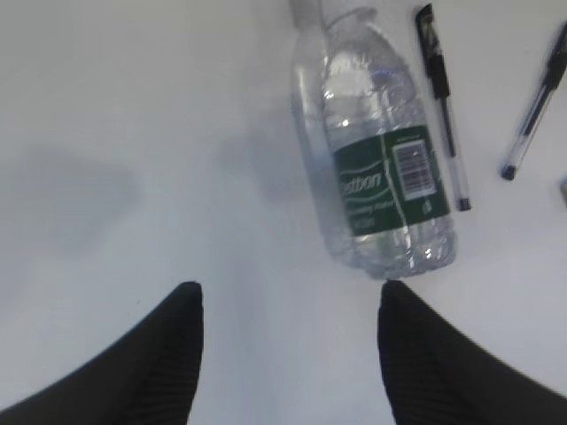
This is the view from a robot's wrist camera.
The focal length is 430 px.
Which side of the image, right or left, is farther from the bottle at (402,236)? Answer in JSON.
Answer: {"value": "left"}
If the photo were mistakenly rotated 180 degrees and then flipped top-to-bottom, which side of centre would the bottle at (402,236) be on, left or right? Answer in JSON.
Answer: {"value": "left"}
